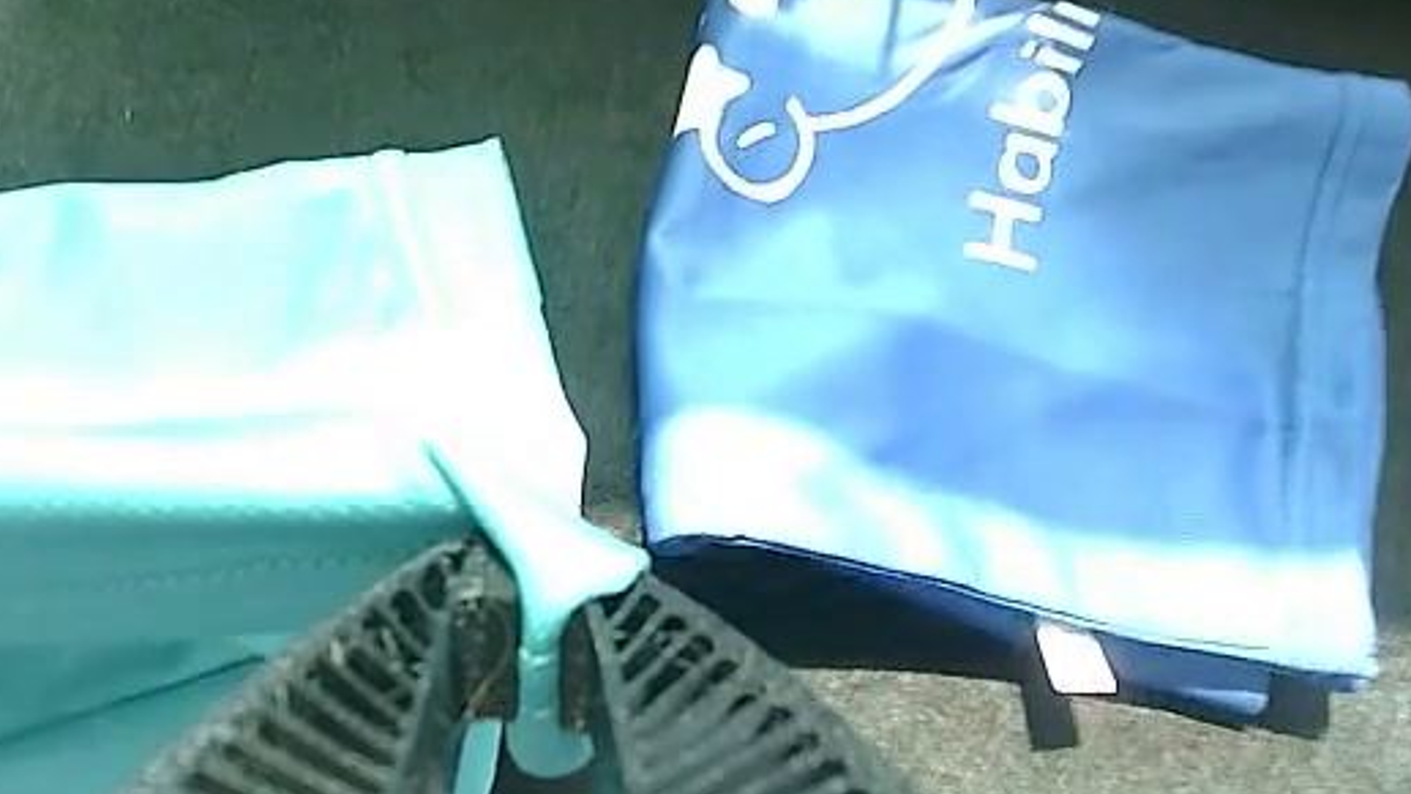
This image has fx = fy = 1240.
- Give me the width of the folded blue shirt at pixel <1030, 375>, please. Give it in millimetres. A rough figure will do.
- 181 millimeters
- Could you estimate how far the folded blue shirt at pixel <1030, 375> is from the camera in millimetres? A rough figure will do.
- 279 millimeters
